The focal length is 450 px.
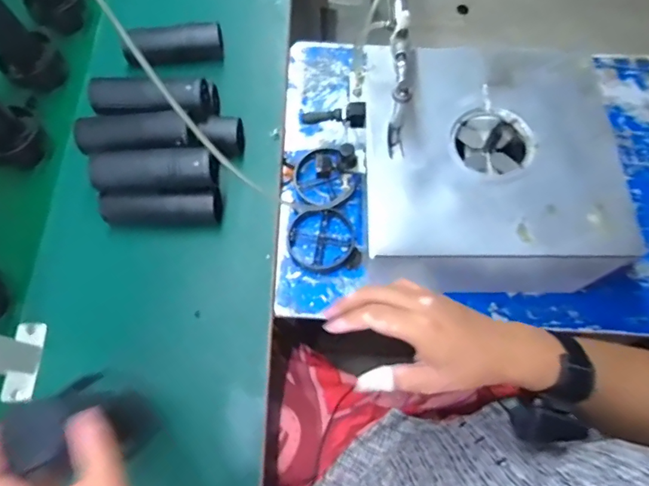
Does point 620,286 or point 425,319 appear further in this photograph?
point 620,286

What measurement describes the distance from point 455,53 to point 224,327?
487 mm

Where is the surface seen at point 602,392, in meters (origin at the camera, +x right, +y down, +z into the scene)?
(0.272, 0.147, 0.442)

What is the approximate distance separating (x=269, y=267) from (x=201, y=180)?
160mm

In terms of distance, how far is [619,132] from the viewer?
75.4cm

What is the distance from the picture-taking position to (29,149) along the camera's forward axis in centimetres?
71.3

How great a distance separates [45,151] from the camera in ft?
2.430

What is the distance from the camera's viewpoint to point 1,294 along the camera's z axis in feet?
2.036

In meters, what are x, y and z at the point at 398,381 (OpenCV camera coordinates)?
(0.066, 0.122, 0.399)

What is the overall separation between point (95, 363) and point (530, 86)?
2.209 feet

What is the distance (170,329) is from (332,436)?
275 mm

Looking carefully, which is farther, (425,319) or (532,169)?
(532,169)

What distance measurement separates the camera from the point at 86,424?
382mm

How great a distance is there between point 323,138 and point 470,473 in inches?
20.99

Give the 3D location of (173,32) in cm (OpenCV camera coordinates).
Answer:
(-24.9, -34.7, 74.3)

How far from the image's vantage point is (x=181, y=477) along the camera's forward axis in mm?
575

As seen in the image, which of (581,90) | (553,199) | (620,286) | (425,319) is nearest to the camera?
(425,319)

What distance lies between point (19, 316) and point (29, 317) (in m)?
0.014

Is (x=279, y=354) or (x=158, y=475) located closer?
(x=158, y=475)

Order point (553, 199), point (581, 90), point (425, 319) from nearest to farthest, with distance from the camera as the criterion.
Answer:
point (425, 319)
point (553, 199)
point (581, 90)

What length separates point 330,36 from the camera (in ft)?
6.004

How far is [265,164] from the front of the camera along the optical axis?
0.703 metres

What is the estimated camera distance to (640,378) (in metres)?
0.428
